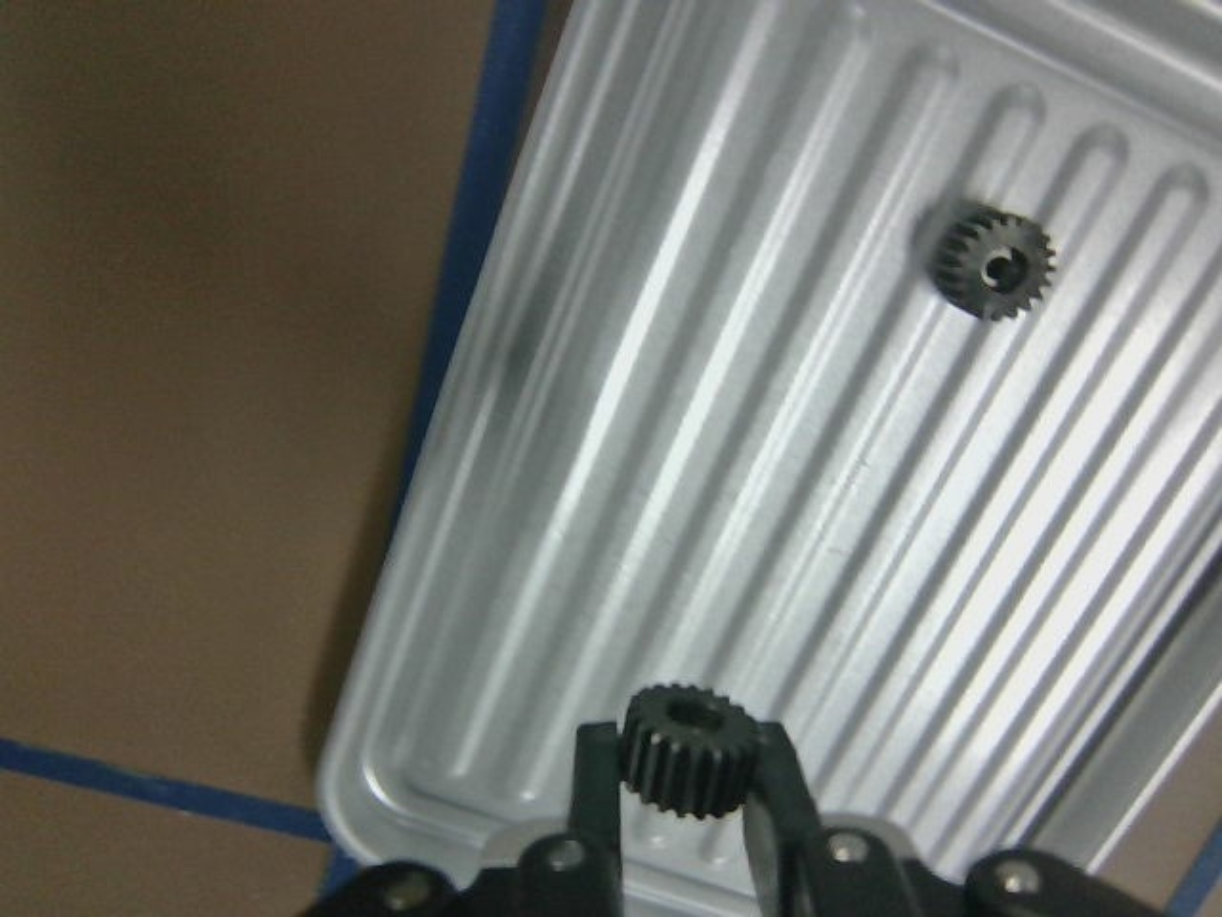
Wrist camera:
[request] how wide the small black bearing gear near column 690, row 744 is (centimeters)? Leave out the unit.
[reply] 2.1
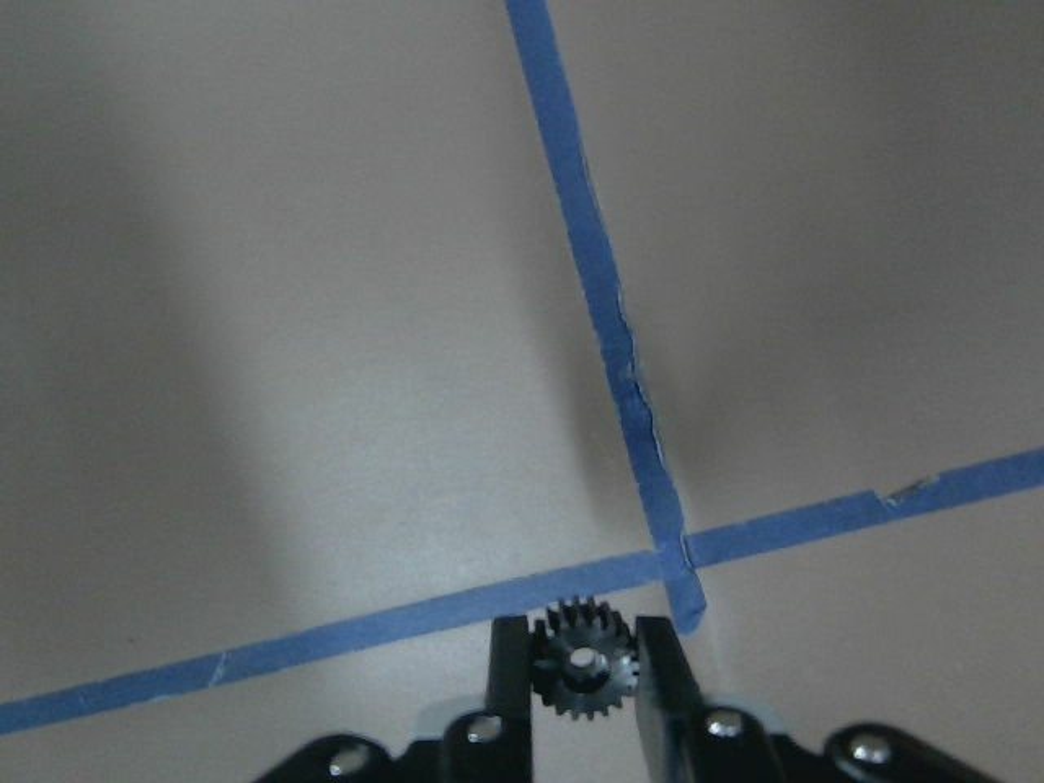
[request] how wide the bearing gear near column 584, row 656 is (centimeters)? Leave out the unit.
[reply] 1.9
